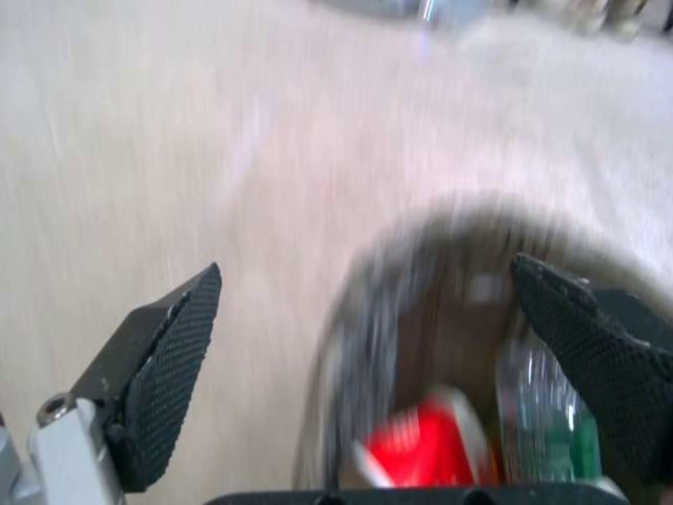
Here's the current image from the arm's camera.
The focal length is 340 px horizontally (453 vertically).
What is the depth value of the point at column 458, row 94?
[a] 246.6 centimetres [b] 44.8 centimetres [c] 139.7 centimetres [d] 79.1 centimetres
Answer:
d
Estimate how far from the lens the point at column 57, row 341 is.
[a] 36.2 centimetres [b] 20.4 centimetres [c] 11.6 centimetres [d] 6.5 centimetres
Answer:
a
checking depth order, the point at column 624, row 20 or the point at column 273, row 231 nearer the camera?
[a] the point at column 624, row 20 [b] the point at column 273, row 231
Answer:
b
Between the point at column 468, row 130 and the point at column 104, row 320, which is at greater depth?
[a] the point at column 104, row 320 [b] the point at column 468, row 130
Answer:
b
